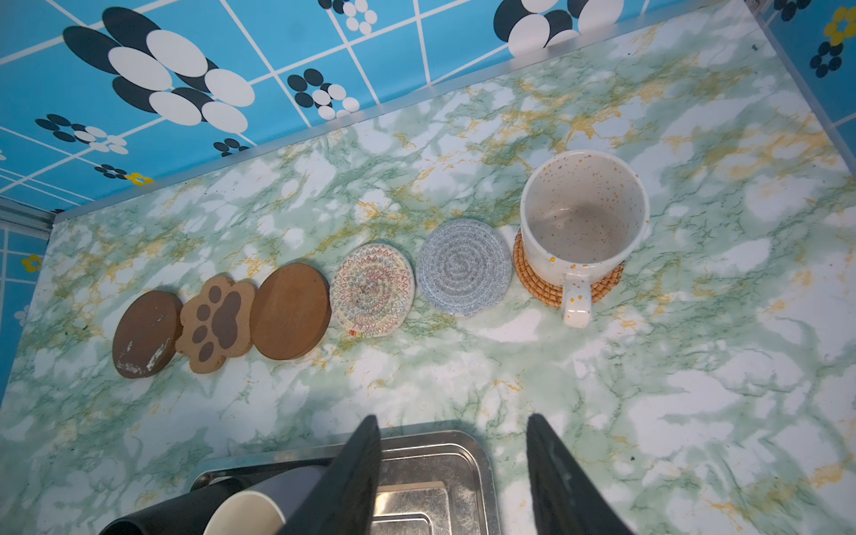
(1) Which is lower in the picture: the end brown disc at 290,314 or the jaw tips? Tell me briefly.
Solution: In the picture, the jaw tips appear lower than the end brown disc at 290,314.
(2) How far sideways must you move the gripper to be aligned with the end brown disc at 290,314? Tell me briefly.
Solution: 18.8 cm left, more or less.
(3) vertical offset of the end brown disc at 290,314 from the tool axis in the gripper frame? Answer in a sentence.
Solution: You'd move 12.6 cm down.
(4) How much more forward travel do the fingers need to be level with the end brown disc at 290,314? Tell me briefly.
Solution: Approximately 23.0 cm.
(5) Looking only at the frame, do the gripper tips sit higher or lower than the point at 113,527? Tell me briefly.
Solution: In the frame, the gripper tips appear higher than the point at 113,527.
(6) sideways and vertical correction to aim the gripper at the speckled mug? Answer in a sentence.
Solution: That's 13.4 cm right and 0.6 cm up.
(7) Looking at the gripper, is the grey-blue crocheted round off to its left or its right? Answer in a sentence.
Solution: The answer is right.
